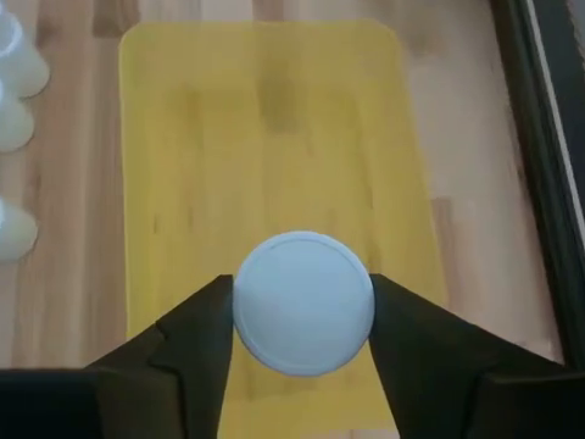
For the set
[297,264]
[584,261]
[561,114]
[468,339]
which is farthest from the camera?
[561,114]

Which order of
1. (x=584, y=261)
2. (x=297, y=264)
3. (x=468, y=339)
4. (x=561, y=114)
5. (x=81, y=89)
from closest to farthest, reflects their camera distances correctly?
(x=468, y=339) < (x=297, y=264) < (x=81, y=89) < (x=584, y=261) < (x=561, y=114)

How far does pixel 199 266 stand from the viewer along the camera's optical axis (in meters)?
0.29

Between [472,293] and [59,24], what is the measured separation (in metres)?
0.40

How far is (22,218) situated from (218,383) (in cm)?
23.3

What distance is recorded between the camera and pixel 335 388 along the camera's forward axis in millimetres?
287

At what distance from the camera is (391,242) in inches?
12.60

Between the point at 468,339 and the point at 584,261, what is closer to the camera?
the point at 468,339

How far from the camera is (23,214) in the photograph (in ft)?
0.83

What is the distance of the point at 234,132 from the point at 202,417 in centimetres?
26.6

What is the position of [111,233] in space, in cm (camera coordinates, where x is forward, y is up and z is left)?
(28.0, -1.0, 13.3)

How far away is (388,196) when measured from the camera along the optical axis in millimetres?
328

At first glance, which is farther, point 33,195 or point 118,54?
point 118,54

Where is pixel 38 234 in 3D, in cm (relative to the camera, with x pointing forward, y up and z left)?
(26.9, -1.1, 18.3)

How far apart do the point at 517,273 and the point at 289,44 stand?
0.887ft

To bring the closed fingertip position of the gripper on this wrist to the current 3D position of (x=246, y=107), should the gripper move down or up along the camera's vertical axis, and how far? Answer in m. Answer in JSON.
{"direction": "up", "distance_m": 0.110}

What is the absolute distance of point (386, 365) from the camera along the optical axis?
92 millimetres

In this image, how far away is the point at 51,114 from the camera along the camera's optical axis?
29.0 centimetres

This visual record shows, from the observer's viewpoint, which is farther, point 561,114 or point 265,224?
point 561,114

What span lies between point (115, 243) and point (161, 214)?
0.04 meters

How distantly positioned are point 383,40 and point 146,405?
377mm

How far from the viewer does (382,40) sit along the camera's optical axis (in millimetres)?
360

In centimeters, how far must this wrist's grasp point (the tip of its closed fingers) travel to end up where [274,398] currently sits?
19.9

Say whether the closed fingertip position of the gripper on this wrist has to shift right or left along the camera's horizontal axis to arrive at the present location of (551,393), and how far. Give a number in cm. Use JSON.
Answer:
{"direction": "right", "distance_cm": 2.8}

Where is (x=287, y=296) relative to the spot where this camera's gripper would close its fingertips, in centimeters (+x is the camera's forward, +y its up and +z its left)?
(-0.8, -0.1, 0.4)

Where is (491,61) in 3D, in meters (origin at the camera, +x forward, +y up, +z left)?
(0.382, 0.147, -0.185)

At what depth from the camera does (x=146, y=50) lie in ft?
1.03
